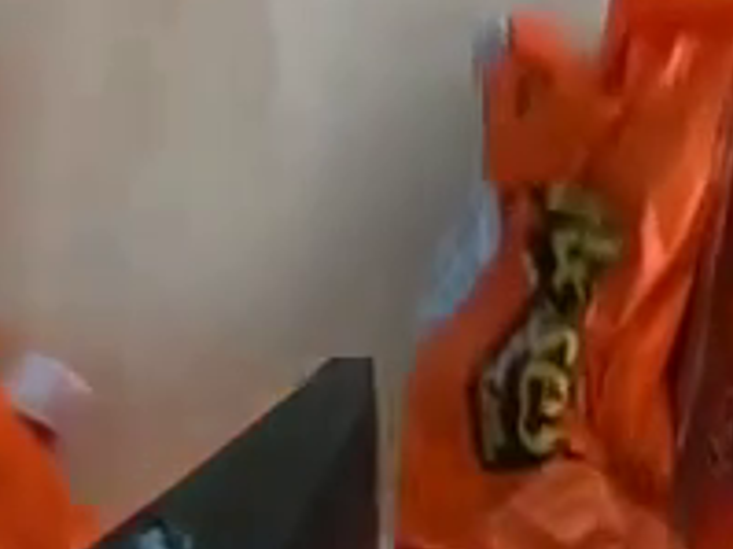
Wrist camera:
Where along the depth axis is pixel [119, 149], counting from the camera?
Answer: 13.4 cm
Camera distance of pixel [252, 455]?
Answer: 8.5 cm
what depth is pixel [274, 156] at
Answer: 13.4 cm
How far is pixel [75, 447] from me, looking through this camera?
Answer: 13.4 cm
How far from pixel [252, 455] is pixel [664, 351]?
Answer: 4.3 cm
